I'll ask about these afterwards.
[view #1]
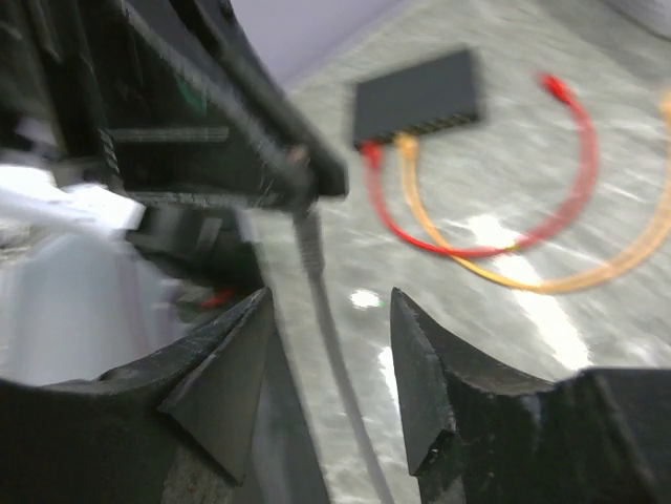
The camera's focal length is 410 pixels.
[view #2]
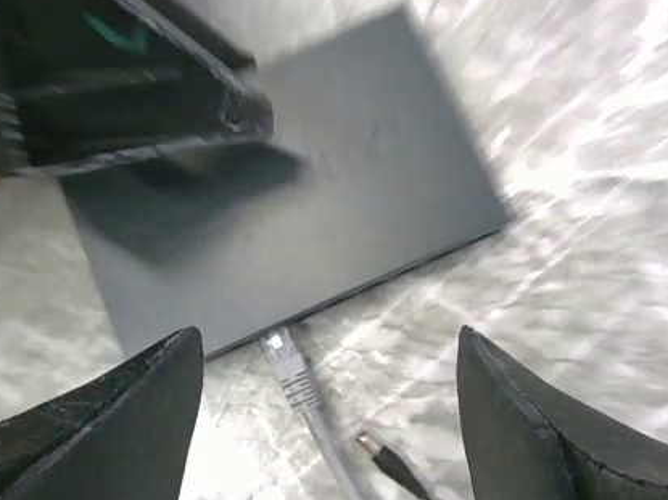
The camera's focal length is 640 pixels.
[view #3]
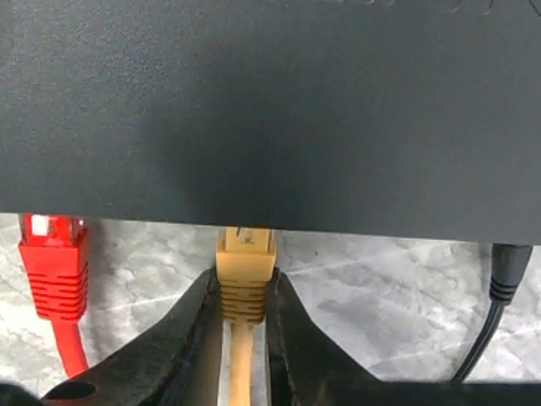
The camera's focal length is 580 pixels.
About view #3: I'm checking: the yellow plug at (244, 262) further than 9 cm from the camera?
yes
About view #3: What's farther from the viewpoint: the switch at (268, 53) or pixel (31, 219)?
pixel (31, 219)
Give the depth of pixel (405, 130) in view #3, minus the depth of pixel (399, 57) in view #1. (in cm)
-45.7 cm
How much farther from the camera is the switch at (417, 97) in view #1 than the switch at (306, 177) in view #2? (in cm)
24.0 cm
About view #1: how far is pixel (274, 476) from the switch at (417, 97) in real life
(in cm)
about 43.8 cm
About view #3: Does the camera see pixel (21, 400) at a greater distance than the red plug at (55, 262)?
no
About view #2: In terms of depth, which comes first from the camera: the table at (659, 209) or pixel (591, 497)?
pixel (591, 497)
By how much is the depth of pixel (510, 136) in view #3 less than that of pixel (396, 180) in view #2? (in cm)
14.1 cm
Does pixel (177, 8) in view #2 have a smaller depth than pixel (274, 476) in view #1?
yes
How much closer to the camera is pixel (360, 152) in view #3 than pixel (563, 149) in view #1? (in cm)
30.1 cm
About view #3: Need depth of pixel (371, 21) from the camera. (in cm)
about 9.6 cm
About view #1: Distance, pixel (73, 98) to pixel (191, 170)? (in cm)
about 4.9 cm
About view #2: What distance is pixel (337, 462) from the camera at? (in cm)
about 25.1 cm
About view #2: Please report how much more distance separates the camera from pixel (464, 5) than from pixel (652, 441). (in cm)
about 19.7 cm
